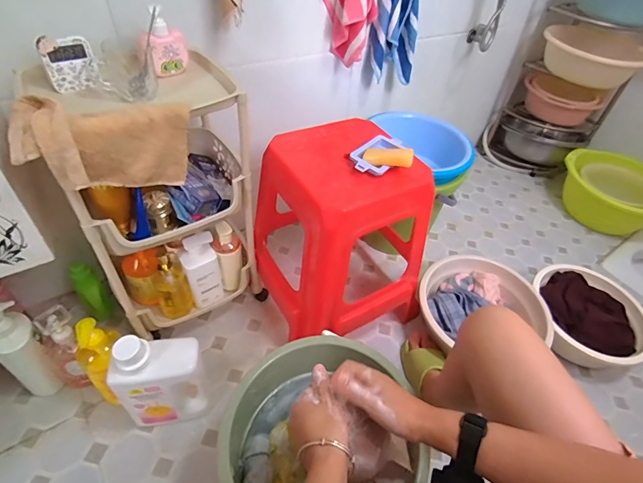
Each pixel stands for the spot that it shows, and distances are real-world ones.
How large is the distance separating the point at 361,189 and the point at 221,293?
49.8 centimetres

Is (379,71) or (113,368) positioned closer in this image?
(113,368)

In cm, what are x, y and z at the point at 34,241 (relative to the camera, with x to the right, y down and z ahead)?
(-45.9, -0.2, 64.2)

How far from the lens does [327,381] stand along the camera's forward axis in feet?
1.58

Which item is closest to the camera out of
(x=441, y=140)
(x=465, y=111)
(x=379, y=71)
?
(x=379, y=71)

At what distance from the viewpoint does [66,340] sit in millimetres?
783

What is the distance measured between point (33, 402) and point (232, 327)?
1.399 ft

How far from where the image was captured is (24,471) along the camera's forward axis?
2.597 ft

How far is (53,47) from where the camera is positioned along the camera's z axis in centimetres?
60.9

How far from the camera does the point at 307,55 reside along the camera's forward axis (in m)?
0.99

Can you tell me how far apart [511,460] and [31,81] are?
861 millimetres

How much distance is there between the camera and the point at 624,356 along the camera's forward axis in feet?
2.96

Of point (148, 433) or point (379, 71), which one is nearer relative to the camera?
point (148, 433)

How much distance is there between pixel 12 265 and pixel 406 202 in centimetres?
68.8

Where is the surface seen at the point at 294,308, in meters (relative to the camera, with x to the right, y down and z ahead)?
(-0.059, 0.154, 0.891)

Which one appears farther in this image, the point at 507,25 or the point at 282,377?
the point at 507,25

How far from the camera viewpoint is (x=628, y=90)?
1409mm

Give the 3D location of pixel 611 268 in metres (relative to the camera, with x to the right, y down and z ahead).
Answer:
(1.063, 0.097, 1.303)

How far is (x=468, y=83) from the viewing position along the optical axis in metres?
1.49

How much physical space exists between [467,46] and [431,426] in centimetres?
131.4

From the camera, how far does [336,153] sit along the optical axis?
0.81 metres

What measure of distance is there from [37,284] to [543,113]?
6.023ft

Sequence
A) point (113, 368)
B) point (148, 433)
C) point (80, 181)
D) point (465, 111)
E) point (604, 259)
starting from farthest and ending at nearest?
point (465, 111), point (604, 259), point (148, 433), point (113, 368), point (80, 181)
